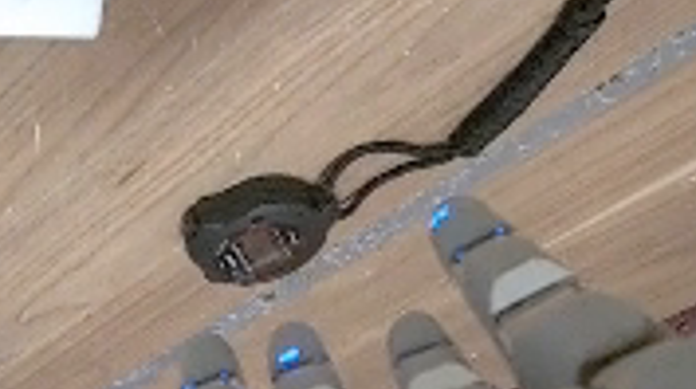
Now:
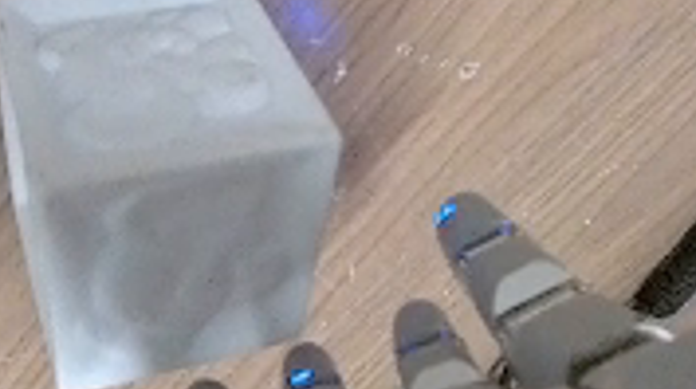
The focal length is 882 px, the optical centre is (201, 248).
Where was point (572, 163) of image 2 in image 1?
out of view
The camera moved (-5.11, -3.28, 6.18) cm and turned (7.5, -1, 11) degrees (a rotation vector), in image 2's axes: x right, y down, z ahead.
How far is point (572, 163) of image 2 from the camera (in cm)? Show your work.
Same point in image 1: out of view, so can't triangulate
Depth by eye: about 26.1 cm
